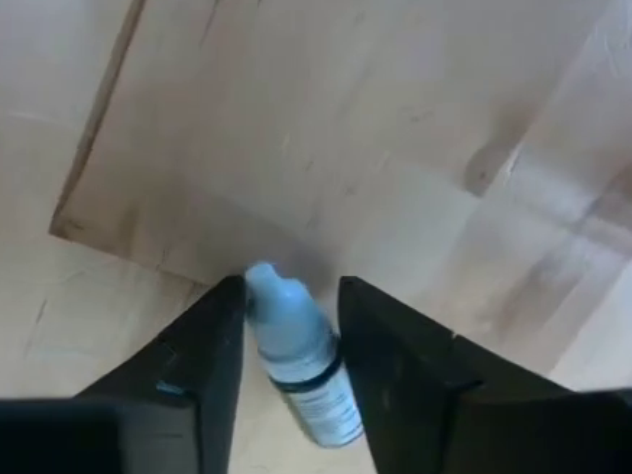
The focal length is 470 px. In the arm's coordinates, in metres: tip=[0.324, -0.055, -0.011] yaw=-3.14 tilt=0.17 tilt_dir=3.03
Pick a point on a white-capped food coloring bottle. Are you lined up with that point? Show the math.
White-capped food coloring bottle: at (301, 353)
Where the gripper would land: (301, 303)
Gap right in the image ≈ -0.003 m
Gap up in the image ≈ -0.005 m
Image right, in the arm's axes = (cos(yaw), sin(yaw)) = (cos(-3.14), sin(-3.14)) = (-1.000, -0.002)
Image up, in the arm's axes = (-sin(yaw), cos(yaw)) = (0.002, -1.000)
Move = gap right × image right + gap up × image up = -0.003 × (-1.000, -0.002) + (-0.005) × (0.002, -1.000) = (0.003, 0.005) m
Target = tip + move = (0.324, -0.055) + (0.003, 0.005) = (0.327, -0.050) m
Length of the move = √(0.003² + 0.005²) = 0.006 m
Lined up (within 0.02 m)? 0.006 < 0.02, so yes
